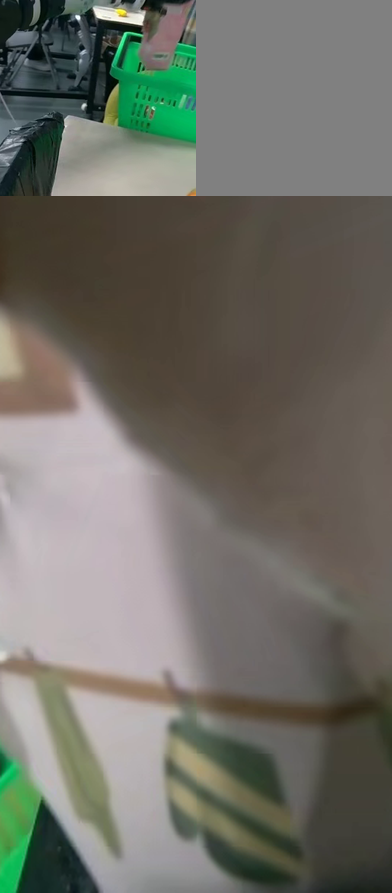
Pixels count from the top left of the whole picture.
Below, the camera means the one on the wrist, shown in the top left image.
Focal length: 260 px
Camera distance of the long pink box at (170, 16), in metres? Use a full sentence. From the lens, the long pink box at (170, 16) is about 0.402 m away.
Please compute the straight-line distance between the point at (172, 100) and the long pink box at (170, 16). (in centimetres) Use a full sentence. The point at (172, 100) and the long pink box at (170, 16) sit about 16.5 cm from each other.
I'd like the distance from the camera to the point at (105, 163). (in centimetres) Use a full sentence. The distance between the lens and the point at (105, 163) is 43.6 cm.
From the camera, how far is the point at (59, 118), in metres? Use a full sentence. In camera coordinates, the point at (59, 118) has a depth of 0.100 m.
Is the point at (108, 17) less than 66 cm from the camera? nope
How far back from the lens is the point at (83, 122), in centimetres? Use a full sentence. The distance from the camera to the point at (83, 122) is 54.0 cm.
